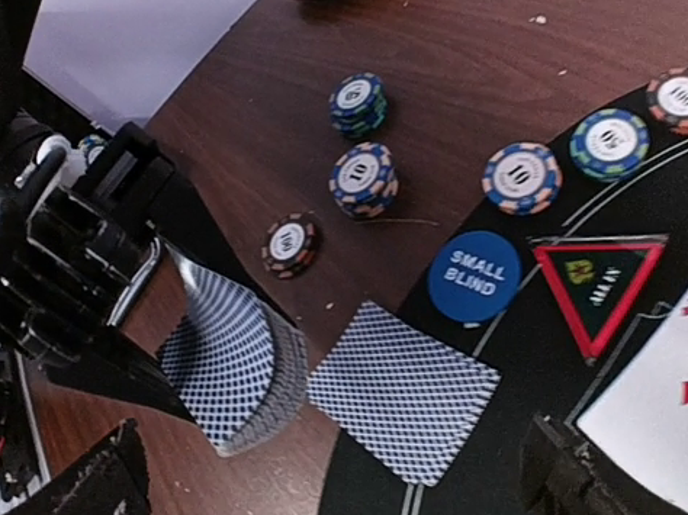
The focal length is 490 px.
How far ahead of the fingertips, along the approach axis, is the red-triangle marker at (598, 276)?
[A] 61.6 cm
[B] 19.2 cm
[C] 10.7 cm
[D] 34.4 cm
C
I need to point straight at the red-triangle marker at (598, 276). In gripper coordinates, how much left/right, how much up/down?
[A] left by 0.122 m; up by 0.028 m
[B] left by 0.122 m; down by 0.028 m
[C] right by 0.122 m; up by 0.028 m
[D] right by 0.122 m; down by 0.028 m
D
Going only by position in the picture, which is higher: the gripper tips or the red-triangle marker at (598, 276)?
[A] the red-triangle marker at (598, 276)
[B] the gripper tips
A
